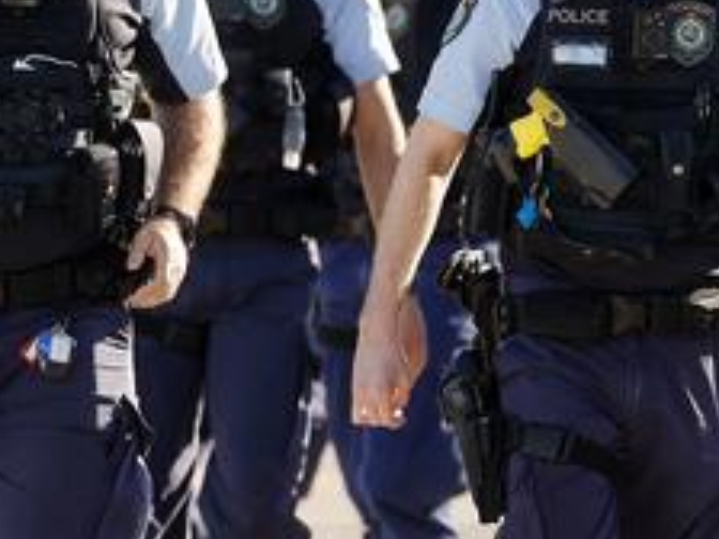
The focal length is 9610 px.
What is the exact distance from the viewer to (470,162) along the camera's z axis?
15.6m

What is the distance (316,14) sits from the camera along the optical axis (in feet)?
60.0

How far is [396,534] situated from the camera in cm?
2032

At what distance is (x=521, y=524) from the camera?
1471 centimetres

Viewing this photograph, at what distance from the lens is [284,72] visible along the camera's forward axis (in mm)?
18378

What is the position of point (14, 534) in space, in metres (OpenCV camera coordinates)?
(-0.51, 0.40, 14.35)

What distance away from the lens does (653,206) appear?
14947 mm

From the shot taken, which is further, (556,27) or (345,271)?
(345,271)

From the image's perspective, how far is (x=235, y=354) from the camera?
17.9m

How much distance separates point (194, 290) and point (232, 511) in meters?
0.43

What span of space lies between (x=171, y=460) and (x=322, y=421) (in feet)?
9.71

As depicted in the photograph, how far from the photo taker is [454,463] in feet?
67.1

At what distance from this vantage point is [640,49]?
1490 centimetres

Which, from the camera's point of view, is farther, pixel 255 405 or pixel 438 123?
pixel 255 405

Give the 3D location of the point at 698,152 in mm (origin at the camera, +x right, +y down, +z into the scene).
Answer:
(529, -183, 14992)

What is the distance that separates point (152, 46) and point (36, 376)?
77 cm

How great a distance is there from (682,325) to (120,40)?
1011mm

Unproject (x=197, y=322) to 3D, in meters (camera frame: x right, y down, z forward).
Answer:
(-0.30, 0.10, 17.98)

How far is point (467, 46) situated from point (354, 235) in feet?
19.1

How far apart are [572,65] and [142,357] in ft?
9.86

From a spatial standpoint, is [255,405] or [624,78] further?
[255,405]
